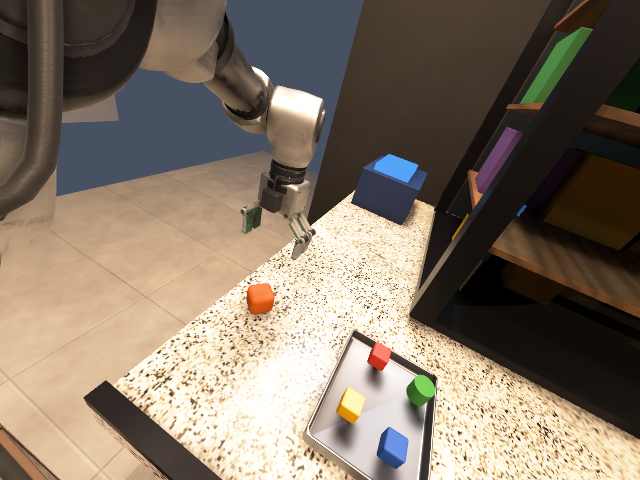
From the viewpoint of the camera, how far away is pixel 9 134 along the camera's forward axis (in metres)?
0.067

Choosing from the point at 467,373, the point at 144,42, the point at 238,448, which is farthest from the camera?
the point at 467,373

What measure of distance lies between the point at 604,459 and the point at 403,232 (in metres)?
0.794

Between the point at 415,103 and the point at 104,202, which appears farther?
the point at 104,202

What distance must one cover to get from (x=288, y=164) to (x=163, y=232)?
2076mm

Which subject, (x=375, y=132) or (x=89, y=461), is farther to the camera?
(x=375, y=132)

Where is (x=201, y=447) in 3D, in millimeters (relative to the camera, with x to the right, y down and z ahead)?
(-175, 307, 378)

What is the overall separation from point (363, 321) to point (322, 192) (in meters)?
1.662

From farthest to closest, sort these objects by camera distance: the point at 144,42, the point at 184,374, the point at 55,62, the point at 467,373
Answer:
the point at 467,373 → the point at 184,374 → the point at 144,42 → the point at 55,62

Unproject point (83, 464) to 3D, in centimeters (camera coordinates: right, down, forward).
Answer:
(-88.6, 84.1, 95.8)

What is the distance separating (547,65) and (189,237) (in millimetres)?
2281

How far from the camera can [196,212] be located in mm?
2435

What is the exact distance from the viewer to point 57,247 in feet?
5.630

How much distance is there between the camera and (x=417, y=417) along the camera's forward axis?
1.596ft

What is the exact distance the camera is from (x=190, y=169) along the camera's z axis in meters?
3.126

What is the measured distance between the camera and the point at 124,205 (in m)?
2.250

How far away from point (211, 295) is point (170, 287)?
0.871ft

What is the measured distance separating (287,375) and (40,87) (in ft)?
1.724

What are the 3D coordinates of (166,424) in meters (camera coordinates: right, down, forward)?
(-0.234, 0.281, 0.389)

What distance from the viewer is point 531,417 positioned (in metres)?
0.552

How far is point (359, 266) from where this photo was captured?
32.93 inches

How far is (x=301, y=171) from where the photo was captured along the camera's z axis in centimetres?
44.2

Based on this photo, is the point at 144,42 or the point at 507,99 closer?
the point at 144,42
